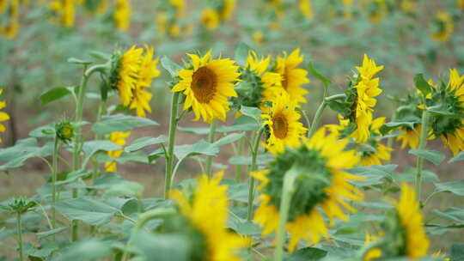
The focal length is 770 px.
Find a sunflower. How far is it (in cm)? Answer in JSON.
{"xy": [308, 188], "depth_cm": 135.6}
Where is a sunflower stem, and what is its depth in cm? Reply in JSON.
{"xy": [78, 132], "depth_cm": 197.0}
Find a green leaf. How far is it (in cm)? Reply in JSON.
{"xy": [120, 124], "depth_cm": 190.3}
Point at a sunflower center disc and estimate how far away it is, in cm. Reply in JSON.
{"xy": [204, 84], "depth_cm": 176.5}
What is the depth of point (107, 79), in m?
1.916
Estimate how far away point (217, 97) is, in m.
1.793
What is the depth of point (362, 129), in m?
1.741
